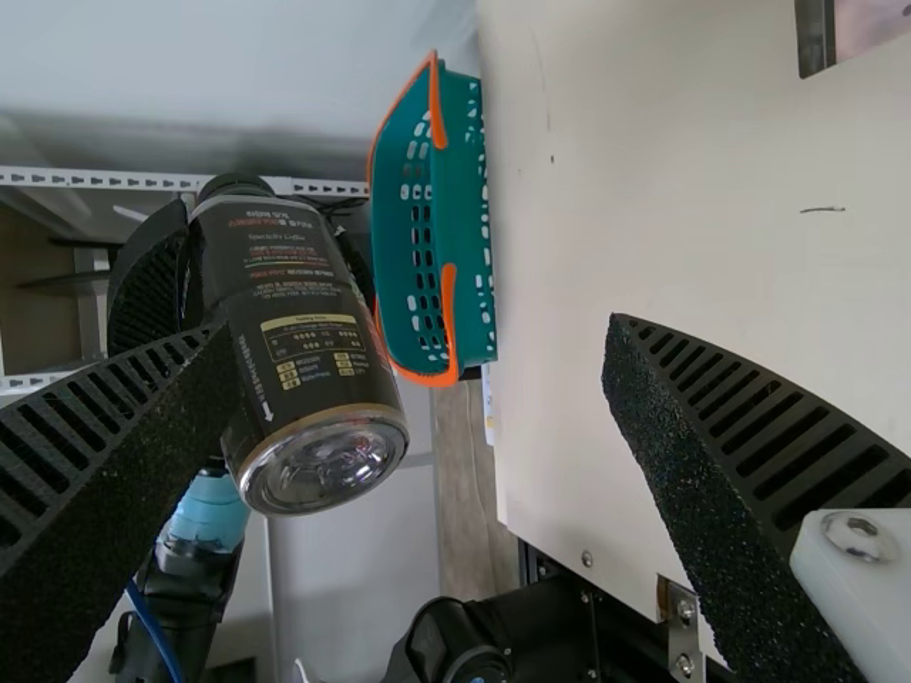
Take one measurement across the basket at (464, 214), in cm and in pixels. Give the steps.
Physical size ≈ 38.1 cm
Edges: (420, 67), (439, 385)
Size in pixels = √((439 − 420)² + (385 − 67)²) = 319 px
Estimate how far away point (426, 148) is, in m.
0.832
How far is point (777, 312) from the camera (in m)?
0.313
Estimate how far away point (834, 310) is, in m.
0.283
